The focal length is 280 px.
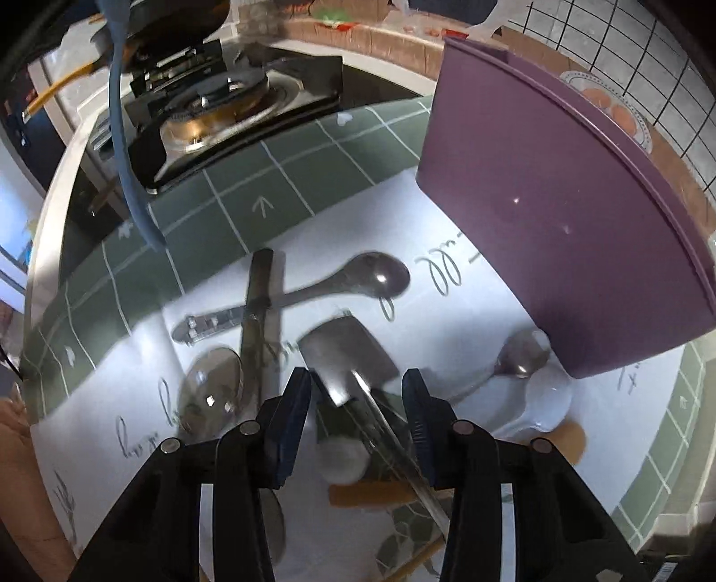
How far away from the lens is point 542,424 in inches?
4.57

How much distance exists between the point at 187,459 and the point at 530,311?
176 mm

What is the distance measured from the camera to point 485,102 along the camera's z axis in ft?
0.298

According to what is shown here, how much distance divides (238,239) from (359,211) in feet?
0.254

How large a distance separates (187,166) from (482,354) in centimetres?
25.2

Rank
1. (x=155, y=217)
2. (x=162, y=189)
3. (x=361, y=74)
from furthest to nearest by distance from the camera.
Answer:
(x=361, y=74) > (x=162, y=189) > (x=155, y=217)

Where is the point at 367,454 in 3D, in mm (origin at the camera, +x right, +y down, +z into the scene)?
(5, 69, 113)

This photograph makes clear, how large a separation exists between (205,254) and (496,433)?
0.193 meters

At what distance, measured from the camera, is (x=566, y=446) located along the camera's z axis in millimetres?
107

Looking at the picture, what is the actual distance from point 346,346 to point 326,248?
0.192 ft

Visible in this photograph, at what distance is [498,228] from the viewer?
0.131m

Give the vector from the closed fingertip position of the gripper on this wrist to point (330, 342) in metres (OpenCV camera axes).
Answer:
(-0.014, -0.018, 0.005)

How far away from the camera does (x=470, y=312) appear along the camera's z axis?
14.2 centimetres

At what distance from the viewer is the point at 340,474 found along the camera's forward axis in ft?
0.357

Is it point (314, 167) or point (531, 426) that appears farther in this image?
point (314, 167)

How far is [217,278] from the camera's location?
0.146 m

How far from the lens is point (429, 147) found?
5.63 inches

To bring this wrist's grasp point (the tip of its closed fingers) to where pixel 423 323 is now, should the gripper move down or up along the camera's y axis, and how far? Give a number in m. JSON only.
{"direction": "up", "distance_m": 0.027}

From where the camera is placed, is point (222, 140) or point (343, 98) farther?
point (343, 98)

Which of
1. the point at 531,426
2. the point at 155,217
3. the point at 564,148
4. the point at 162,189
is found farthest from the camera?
the point at 162,189

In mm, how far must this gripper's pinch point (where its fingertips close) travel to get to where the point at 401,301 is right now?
47

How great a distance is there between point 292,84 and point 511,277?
29.8 cm

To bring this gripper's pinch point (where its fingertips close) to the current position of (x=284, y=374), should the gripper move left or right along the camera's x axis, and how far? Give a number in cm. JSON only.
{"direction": "left", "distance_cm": 3.6}

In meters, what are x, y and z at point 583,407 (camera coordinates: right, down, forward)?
(0.140, 0.064, 0.118)

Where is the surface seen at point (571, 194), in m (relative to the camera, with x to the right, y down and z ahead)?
(0.088, -0.045, 0.081)

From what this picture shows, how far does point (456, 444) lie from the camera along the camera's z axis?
6.9 centimetres

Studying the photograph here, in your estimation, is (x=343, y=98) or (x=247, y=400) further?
(x=343, y=98)
